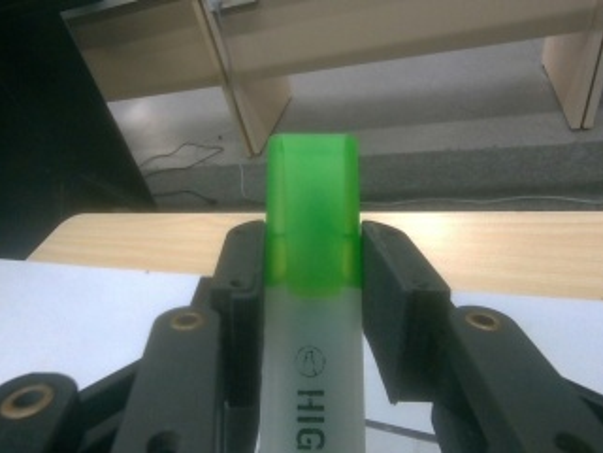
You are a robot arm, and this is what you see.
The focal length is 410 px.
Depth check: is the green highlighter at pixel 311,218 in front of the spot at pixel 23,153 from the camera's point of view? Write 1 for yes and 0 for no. 1
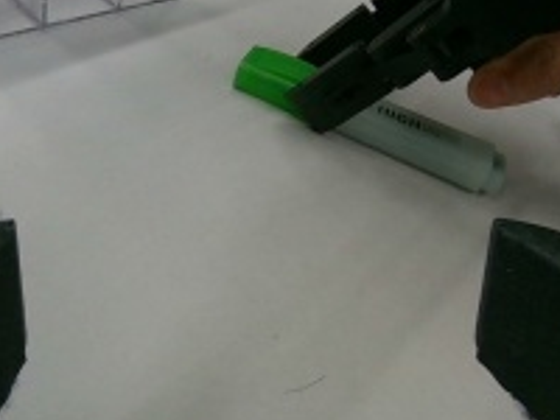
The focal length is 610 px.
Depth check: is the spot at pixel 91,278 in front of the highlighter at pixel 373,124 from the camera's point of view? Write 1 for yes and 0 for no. 1
